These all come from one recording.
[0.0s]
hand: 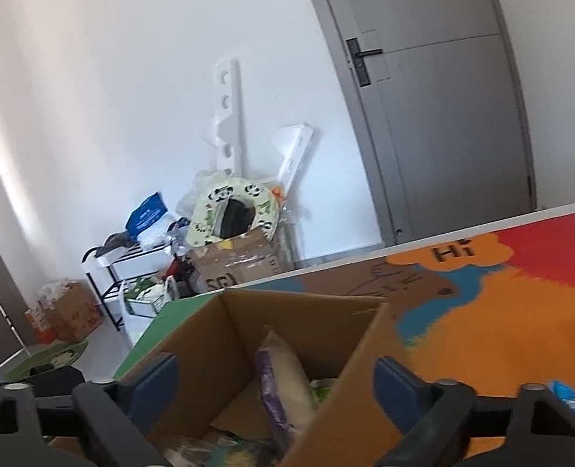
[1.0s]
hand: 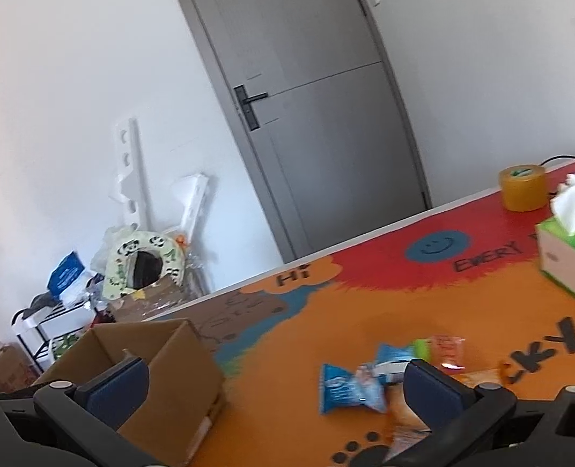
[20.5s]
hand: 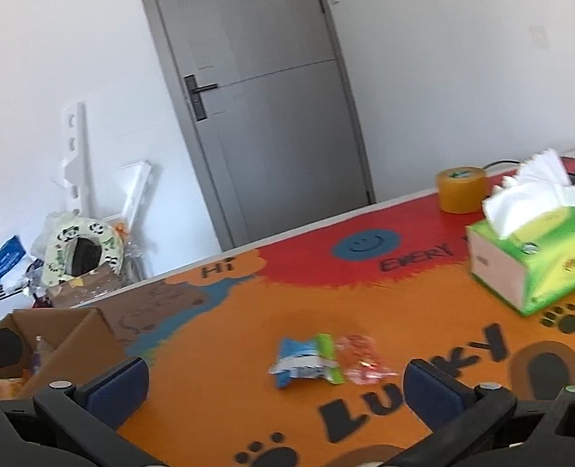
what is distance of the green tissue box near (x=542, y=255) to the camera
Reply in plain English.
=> Depth: 29.1 centimeters.
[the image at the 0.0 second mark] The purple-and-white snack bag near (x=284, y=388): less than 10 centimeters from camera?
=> No.
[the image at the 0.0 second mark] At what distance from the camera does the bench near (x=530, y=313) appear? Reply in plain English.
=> 32.7 centimeters, roughly.
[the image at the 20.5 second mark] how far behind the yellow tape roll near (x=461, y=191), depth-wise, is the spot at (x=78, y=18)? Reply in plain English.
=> Close to 102.7 centimeters.
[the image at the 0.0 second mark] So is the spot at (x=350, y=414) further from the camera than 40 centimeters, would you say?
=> No.
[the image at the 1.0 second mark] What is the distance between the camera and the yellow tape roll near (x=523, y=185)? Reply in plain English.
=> Roughly 50.8 centimeters.
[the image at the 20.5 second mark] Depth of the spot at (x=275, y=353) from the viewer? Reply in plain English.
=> Its depth is about 37.0 centimeters.
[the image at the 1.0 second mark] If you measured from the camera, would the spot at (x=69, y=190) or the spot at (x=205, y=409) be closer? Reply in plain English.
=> The spot at (x=205, y=409) is closer to the camera.
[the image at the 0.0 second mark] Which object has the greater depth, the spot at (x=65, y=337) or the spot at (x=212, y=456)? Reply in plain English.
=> The spot at (x=65, y=337) is further.
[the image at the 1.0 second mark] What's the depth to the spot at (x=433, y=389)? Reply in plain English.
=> The depth is 10.0 centimeters.
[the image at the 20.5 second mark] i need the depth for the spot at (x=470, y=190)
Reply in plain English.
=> I'd estimate 53.1 centimeters.
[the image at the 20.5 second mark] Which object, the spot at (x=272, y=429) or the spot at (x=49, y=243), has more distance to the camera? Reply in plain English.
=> The spot at (x=49, y=243) is further away.
